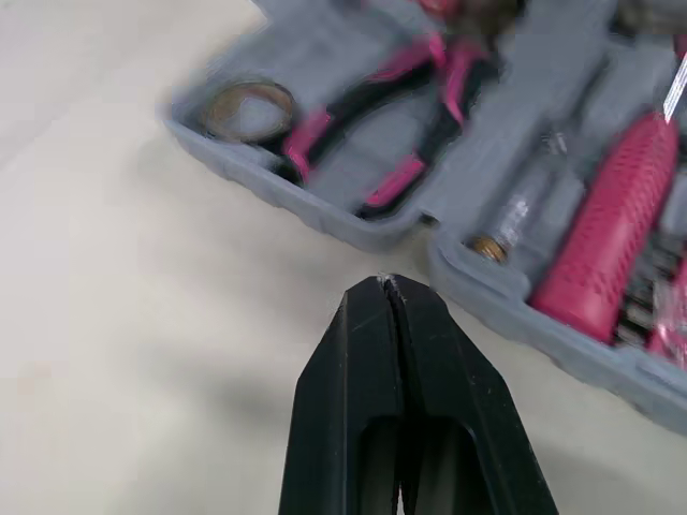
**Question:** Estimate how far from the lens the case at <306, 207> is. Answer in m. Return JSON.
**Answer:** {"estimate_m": 0.160}

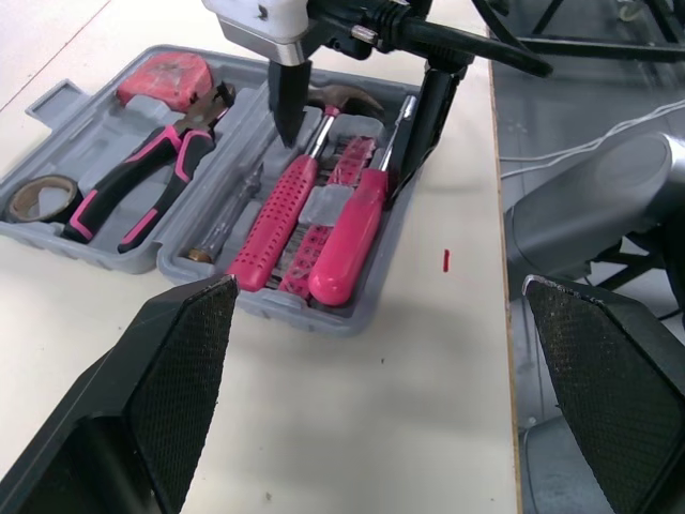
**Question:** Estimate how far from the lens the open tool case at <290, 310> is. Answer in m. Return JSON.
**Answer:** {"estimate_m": 0.206}

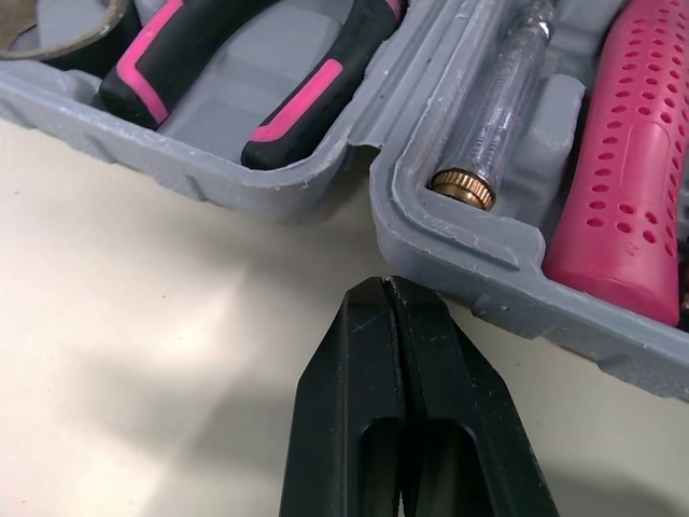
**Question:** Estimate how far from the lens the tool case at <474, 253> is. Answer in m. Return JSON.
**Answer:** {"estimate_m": 0.078}

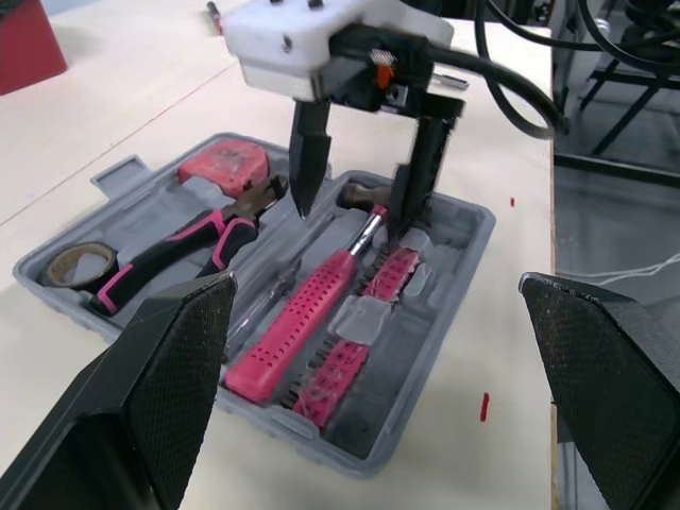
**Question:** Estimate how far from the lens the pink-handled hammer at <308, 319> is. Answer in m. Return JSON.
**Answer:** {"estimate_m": 0.220}

